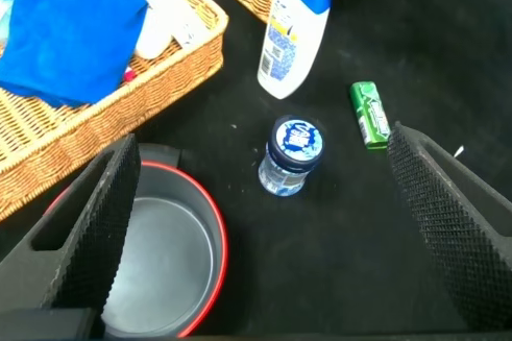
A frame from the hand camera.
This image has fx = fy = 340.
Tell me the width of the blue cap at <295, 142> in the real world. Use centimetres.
I'd put it at 4.5 cm.

